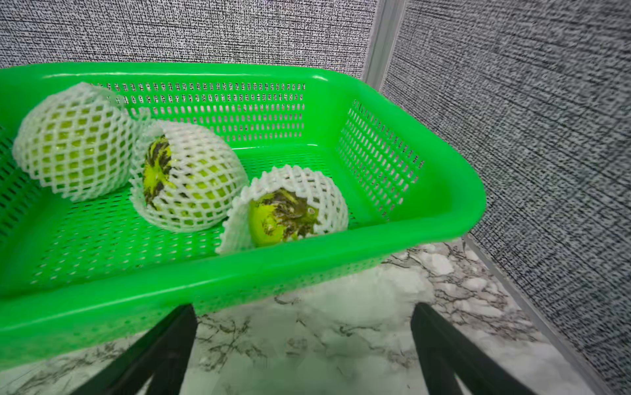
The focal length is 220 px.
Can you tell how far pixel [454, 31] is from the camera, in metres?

Around 0.334 metres.

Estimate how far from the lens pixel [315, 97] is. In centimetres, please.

Close to 30.2 centimetres.

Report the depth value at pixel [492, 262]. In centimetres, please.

Around 29.1 centimetres.

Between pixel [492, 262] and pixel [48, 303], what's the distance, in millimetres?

approx 401 millimetres

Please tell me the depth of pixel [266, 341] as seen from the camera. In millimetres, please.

Estimated at 160 millimetres.

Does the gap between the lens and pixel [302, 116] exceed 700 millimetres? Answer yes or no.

No.

